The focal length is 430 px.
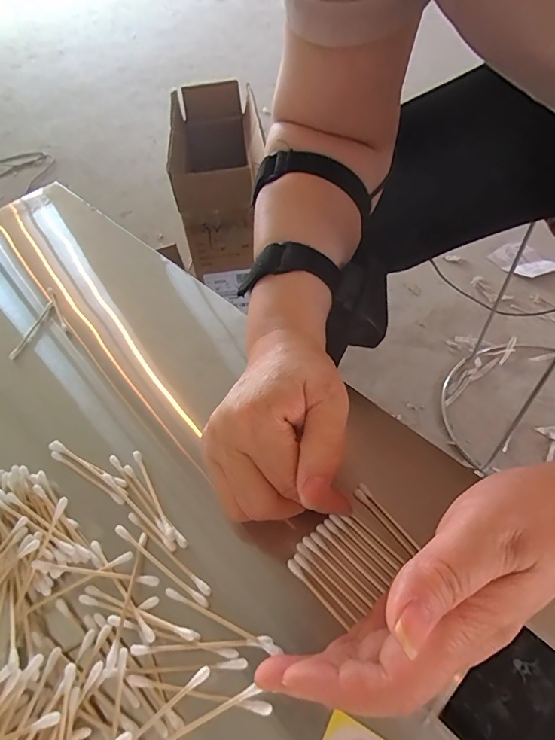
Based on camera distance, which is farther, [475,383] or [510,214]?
[475,383]

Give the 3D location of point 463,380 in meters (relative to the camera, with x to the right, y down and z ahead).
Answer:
(0.366, 0.022, 0.858)

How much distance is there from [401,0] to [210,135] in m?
0.781

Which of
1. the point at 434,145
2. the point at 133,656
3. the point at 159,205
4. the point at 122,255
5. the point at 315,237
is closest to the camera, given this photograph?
the point at 133,656

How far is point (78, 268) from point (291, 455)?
0.464m

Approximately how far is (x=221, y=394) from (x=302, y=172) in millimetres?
180

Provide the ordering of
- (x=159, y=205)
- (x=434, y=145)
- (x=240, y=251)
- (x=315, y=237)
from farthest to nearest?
(x=159, y=205)
(x=240, y=251)
(x=434, y=145)
(x=315, y=237)

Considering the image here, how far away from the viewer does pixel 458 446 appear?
772 mm

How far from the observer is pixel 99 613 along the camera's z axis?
0.741ft

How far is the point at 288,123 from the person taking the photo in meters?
0.340

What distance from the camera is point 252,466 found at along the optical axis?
0.739 feet

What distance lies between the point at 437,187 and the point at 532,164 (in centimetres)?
9.7

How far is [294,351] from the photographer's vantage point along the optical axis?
0.251 m

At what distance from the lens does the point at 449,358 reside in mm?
897

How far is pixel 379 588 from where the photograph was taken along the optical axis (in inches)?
8.82

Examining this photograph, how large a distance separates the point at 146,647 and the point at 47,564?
0.074 m

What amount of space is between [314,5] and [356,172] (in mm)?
110

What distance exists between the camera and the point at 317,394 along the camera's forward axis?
8.91 inches

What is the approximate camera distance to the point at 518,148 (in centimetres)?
46.2

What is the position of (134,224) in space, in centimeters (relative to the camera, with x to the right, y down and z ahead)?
(-44.2, -44.6, 130.8)

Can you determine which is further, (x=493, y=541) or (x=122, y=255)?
(x=122, y=255)

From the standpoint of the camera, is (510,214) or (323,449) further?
(510,214)

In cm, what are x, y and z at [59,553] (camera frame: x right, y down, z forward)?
(-12.9, 10.8, 24.3)
